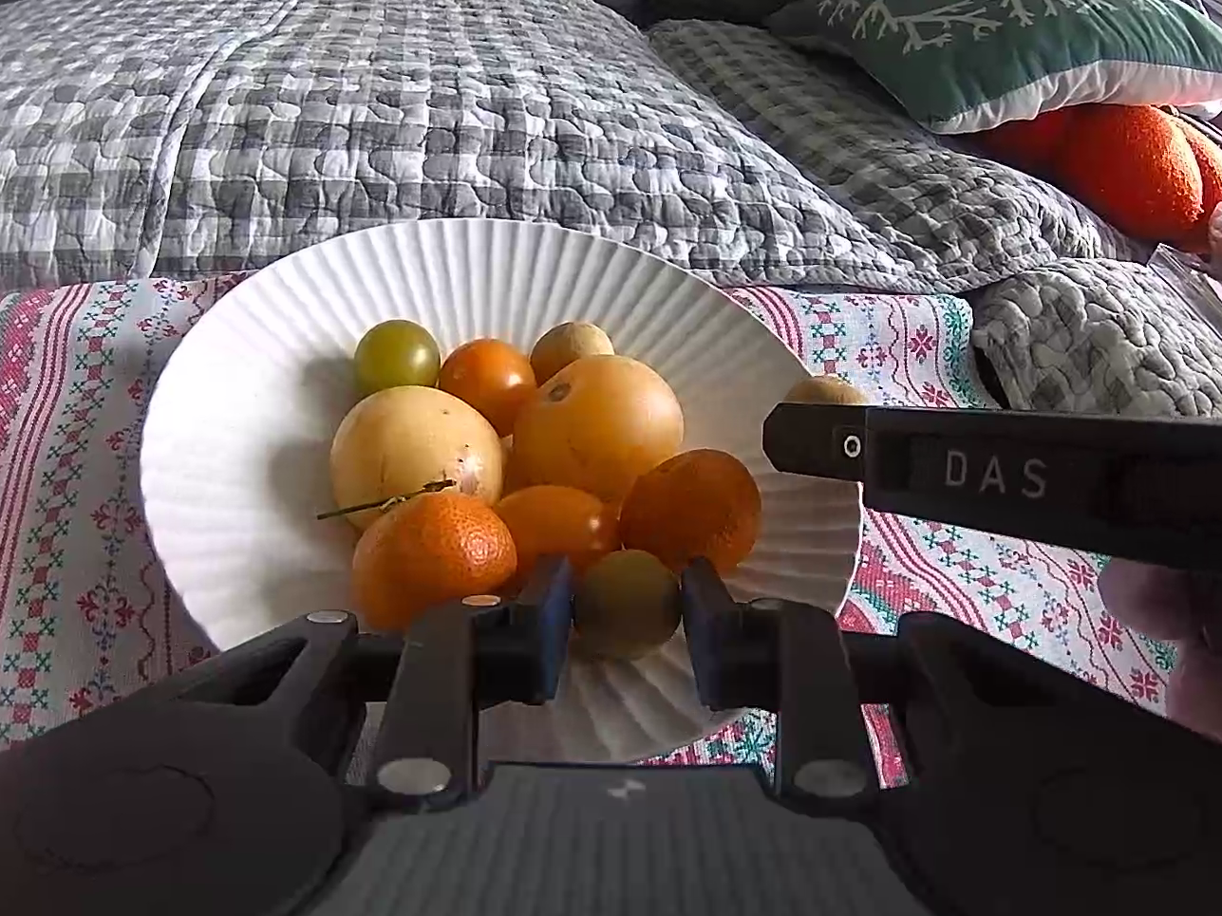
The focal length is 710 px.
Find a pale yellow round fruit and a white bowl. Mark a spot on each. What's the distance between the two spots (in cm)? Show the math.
Pale yellow round fruit: pixel (405, 438), depth ≈ 17.6 cm
White bowl: pixel (253, 395), depth ≈ 19.4 cm
Gap in the image plane ≈ 5.8 cm
Depth gap = 19.4 - 17.6 = 1.8 cm
Distance = sqrt(gap in the image plane^2 + depth gap^2) = sqrt(5.8^2 + 1.8^2) = 6.1 cm
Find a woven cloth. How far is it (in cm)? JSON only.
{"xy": [30, 605], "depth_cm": 14.3}
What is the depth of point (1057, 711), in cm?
6.3
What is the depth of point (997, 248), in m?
0.36
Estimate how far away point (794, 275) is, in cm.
32.3
